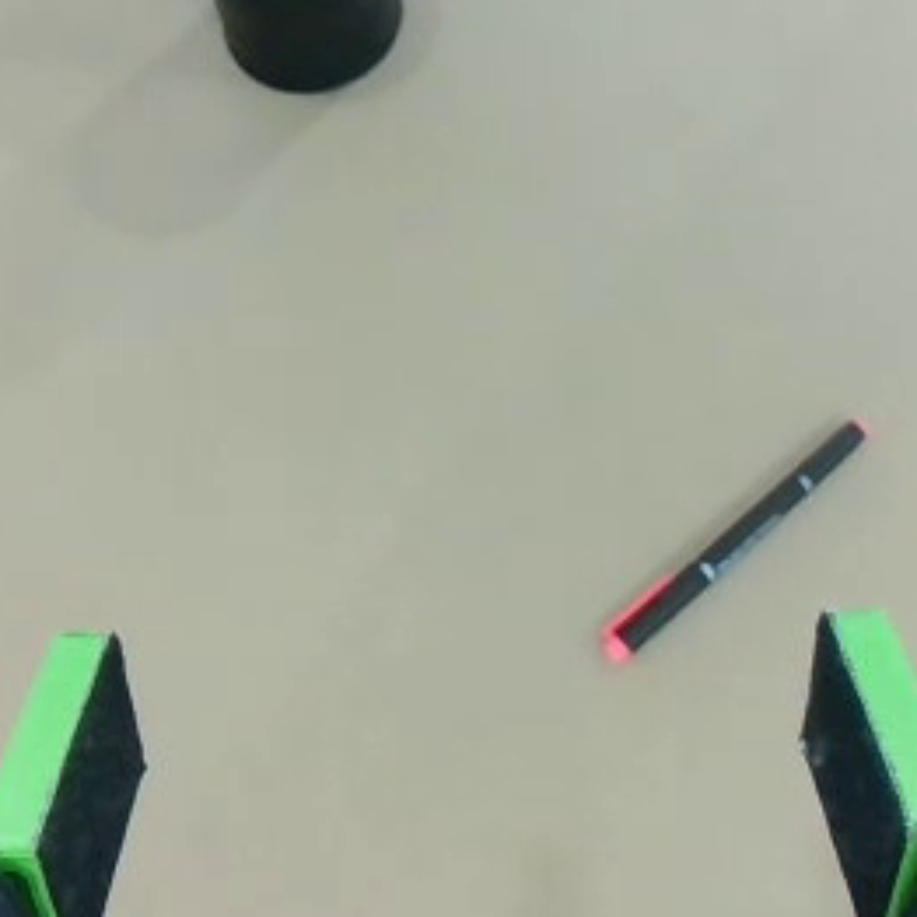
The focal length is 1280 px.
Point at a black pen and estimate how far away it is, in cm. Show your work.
Pixel: (642, 621)
Endpoints: (607, 651), (859, 428)
Size in the image = √((859 - 607)² + (651 - 428)²) = 337 px
Actual size ≈ 13.2 cm
Distance = focal length · actual size / size in the image = 1280 · 13.2 / 337 = 50.1 cm
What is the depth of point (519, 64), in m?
0.557
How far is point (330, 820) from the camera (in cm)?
45.3
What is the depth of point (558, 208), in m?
0.532
